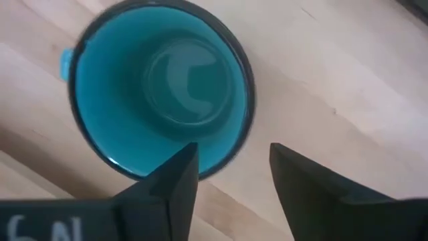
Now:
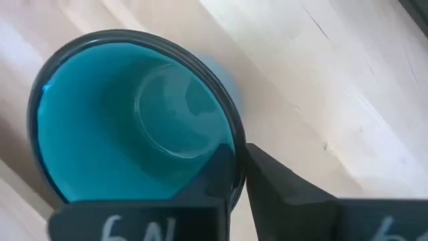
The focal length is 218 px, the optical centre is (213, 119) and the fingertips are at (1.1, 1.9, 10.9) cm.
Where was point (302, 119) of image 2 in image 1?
[309, 92]
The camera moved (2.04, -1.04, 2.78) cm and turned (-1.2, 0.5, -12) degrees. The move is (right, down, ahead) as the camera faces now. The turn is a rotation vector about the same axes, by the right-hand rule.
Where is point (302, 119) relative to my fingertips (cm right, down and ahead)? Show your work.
Same point in image 1: (309, 92)
Lens distortion: small
With the camera's turn undone = (309, 92) rotated by (1.2, -0.5, 12) degrees = (311, 108)
Shift in y = 108 - 119 = -11 px
Pixels from centre = 108 - 119 = -11 px
Depth = (focal length * move down - pixels from centre * move ahead) / shift = (218 * (-1.04) - (-11) * 2.78) / (-11) = (-226.72 - (-30.58)) / (-11) = -196.14 / (-11) = 17.8 cm
Right of the camera = (x - centre x) * depth / focal length = (302 - 213) * 17.8 / 218 = 7.3 cm
Down from the camera = (y - centre y) * depth / focal length = (119 - 119) * 17.8 / 218 = 0.0 cm
Offset = (right, down, depth) - fingertips = (7.3, 0.0, 17.8) - (1.1, 1.9, 10.9) = (6.2, -1.9, 6.9) cm
Would the fingertips close on that exact spot? no
